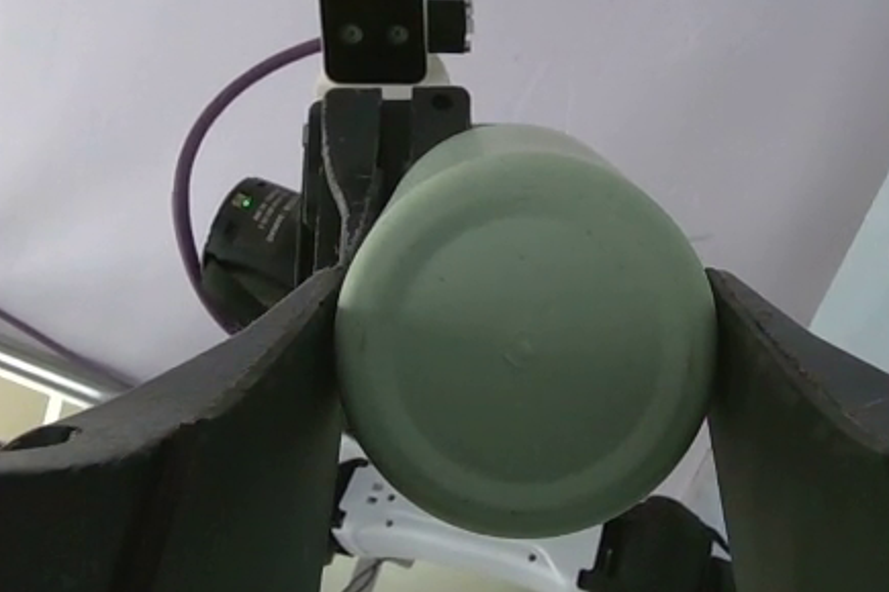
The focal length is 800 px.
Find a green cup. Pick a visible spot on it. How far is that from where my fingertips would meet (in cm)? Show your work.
Where the fingertips would meet: at (529, 286), depth ≈ 14.9 cm
Green cup: at (530, 335), depth ≈ 12.0 cm
Ahead = object depth - fingertip depth = 12.0 - 14.9 = -2.9 cm
Right of the fingertips ≈ 0.0 cm
Down from the fingertips ≈ 0.4 cm
Distance = √(ahead² + right² + down²) = √((-2.9)² + 0.0² + 0.4²) = 2.9 cm
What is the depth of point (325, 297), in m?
0.126
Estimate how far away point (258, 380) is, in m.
0.092
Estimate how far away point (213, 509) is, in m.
0.079
